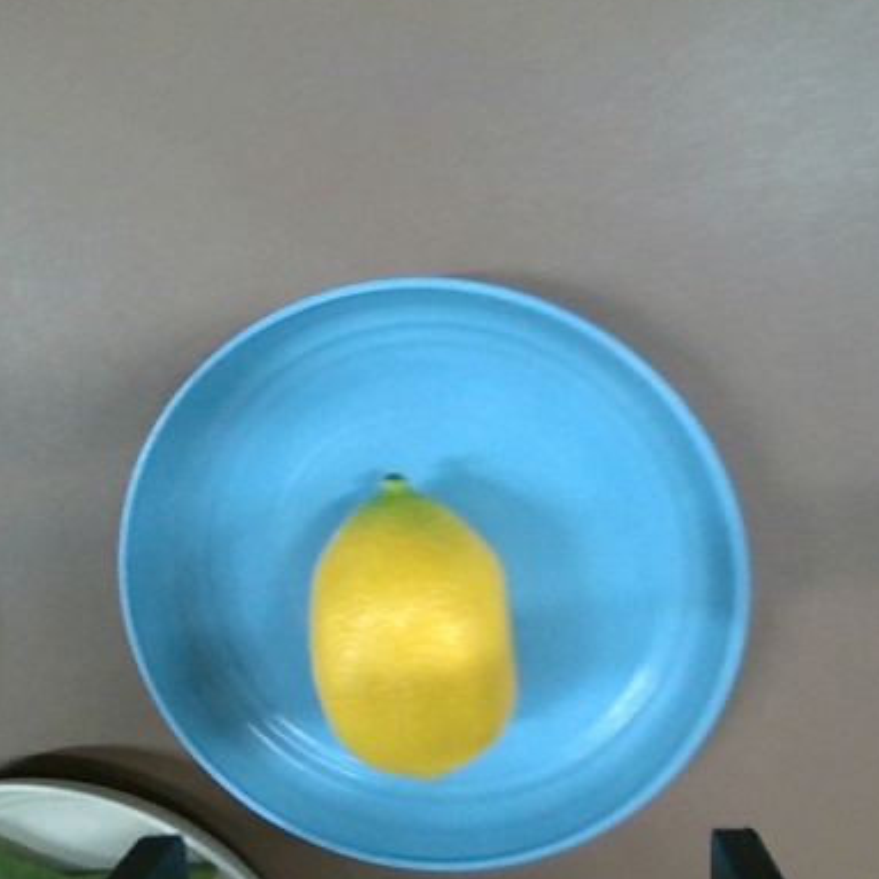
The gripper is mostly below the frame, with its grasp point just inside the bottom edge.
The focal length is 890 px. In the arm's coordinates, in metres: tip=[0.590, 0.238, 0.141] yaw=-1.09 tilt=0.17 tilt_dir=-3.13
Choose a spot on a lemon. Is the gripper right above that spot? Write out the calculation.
Lemon: at (409, 607)
Spot straight below the gripper: (493, 641)
Gap right in the image ≈ -0.023 m
Gap up in the image ≈ 0.013 m
Image right, in the arm's axes = (cos(yaw), sin(yaw)) = (cos(-1.09), sin(-1.09)) = (0.462, -0.887)
Image up, in the arm's axes = (-sin(yaw), cos(yaw)) = (0.887, 0.462)
Move = gap right * image right + gap up * image up = -0.023 * (0.462, -0.887) + 0.013 * (0.887, 0.462) = (0.001, 0.026) m
Goal = tip + move = (0.590, 0.238) + (0.001, 0.026) = (0.591, 0.264) m
Length of the move = sqrt(0.001^2 + 0.026^2) = 0.026 m
Lined up (within 0.02 m)? 0.026 >= 0.02, so no
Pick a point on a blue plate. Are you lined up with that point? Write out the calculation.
Blue plate: at (483, 391)
Spot straight below the gripper: (493, 641)
Gap right in the image ≈ -0.006 m
Gap up in the image ≈ 0.065 m
Image right, in the arm's axes = (cos(yaw), sin(yaw)) = (cos(-1.09), sin(-1.09)) = (0.462, -0.887)
Image up, in the arm's axes = (-sin(yaw), cos(yaw)) = (0.887, 0.462)
Move = gap right * image right + gap up * image up = -0.006 * (0.462, -0.887) + 0.065 * (0.887, 0.462) = (0.055, 0.035) m
Goal = tip + move = (0.590, 0.238) + (0.055, 0.035) = (0.645, 0.273) m
Length of the move = sqrt(0.055^2 + 0.035^2) = 0.065 m
Lined up (within 0.02 m)? 0.065 >= 0.02, so no
